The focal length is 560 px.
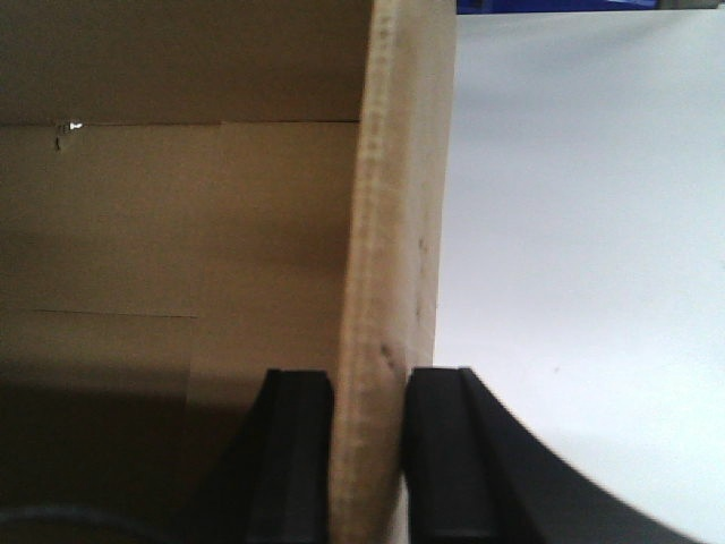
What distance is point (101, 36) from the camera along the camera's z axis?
272mm

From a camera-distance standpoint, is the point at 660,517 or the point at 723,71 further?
the point at 723,71

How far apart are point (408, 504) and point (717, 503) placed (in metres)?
0.394

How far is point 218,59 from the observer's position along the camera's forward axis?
0.942 ft

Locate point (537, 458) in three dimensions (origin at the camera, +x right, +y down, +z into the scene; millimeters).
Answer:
(24, 28, 77)

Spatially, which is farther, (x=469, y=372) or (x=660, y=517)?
(x=660, y=517)

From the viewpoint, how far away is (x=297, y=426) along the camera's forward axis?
9.1cm

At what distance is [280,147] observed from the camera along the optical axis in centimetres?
36.3

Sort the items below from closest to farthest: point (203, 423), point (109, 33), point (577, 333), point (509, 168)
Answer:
point (109, 33) → point (203, 423) → point (577, 333) → point (509, 168)

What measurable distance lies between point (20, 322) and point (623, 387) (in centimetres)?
43.8

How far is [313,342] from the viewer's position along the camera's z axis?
1.101 ft

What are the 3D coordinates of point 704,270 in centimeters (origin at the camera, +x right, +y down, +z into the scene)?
(28.9, 1.5, 47.8)

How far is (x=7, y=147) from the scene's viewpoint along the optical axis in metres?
0.395

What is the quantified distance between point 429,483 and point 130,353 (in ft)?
1.025

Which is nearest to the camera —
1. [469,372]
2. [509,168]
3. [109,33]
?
[469,372]

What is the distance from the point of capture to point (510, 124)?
2.011 ft

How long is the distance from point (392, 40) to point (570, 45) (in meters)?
0.648

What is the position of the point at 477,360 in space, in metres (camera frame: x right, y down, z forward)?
(0.097, 0.093, 0.476)

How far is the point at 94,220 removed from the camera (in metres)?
0.374

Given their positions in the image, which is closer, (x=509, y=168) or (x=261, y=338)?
(x=261, y=338)

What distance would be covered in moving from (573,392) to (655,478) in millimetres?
79

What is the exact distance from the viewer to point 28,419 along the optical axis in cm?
34.1

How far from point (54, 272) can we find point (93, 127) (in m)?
0.103
